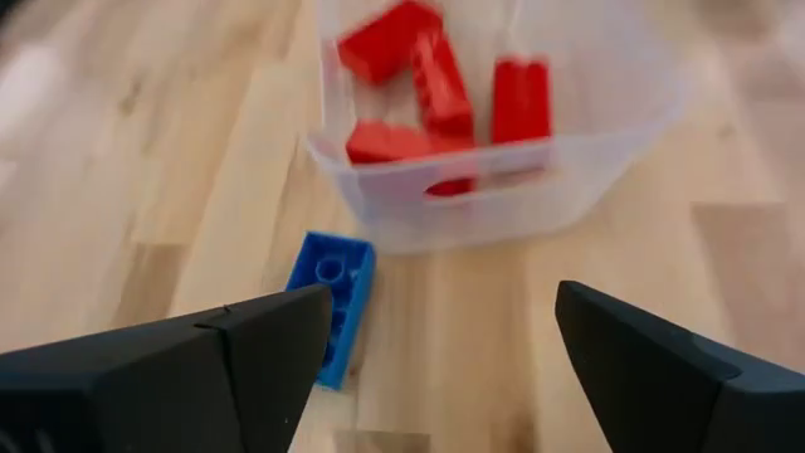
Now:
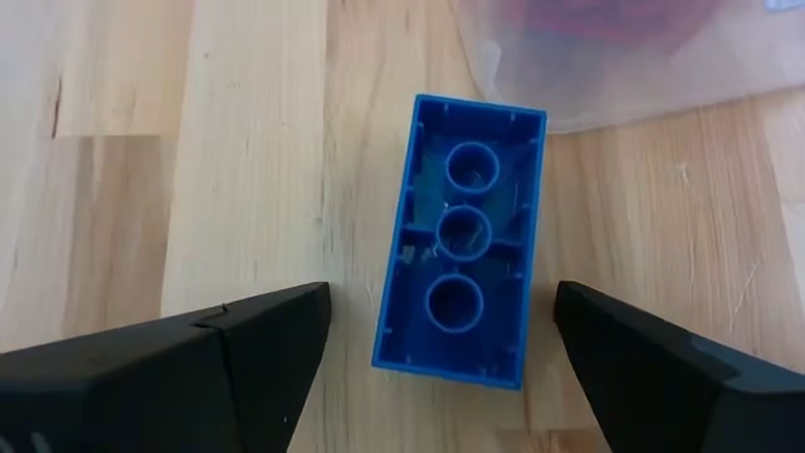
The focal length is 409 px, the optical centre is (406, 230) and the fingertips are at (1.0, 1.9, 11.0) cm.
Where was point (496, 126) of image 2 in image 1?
[344, 252]
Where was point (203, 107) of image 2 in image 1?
[208, 231]
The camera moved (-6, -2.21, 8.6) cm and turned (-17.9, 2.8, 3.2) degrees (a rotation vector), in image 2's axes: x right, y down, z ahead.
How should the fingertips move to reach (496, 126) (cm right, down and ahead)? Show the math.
Match in image 1: (344, 252)
Lens distortion: small
Corrected for the turn = (344, 252) rotated by (17.9, -2.8, -3.2) degrees = (319, 126)
Parallax in x = 319 − 496 = -177 px
Pixels from centre = 319 − 406 = -87 px
Depth = (focal length × move right − pixels from centre × move ahead) / parallax = (409 × (-6) − (-87) × 8.6) / (-177) = (-2454 − (-748.2)) / (-177) = -1705.8 / (-177) = 9.6 cm
Right of the camera = (x − centre x) × depth / focal length = (496 − 406) × 9.6 / 409 = 2.1 cm
Down from the camera = (y − centre y) × depth / focal length = (126 − 230) × 9.6 / 409 = -2.4 cm
Offset = (right, down, depth) − fingertips = (2.1, -2.4, 9.6) − (1.0, 1.9, 11.0) = (1.1, -4.3, -1.4) cm
If I closed now, would that point be between the fingertips? no
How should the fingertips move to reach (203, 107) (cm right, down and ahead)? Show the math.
Match in image 1: (208, 231)
Lens distortion: small
Corrected for the turn = (208, 231) rotated by (17.9, -2.8, -3.2) degrees = (169, 110)
Parallax in x = 169 − 203 = -34 px
Pixels from centre = 169 − 406 = -237 px
Depth = (focal length × move right − pixels from centre × move ahead) / parallax = (409 × (-6) − (-237) × 8.6) / (-34) = (-2454 − (-2038.2)) / (-34) = -415.8 / (-34) = 12.2 cm
Right of the camera = (x − centre x) × depth / focal length = (203 − 406) × 12.2 / 409 = -6.1 cm
Down from the camera = (y − centre y) × depth / focal length = (107 − 230) × 12.2 / 409 = -3.7 cm
Offset = (right, down, depth) − fingertips = (-6.1, -3.7, 12.2) − (1.0, 1.9, 11.0) = (-7.1, -5.6, 1.2) cm
If I closed now, would that point be between the fingertips? no
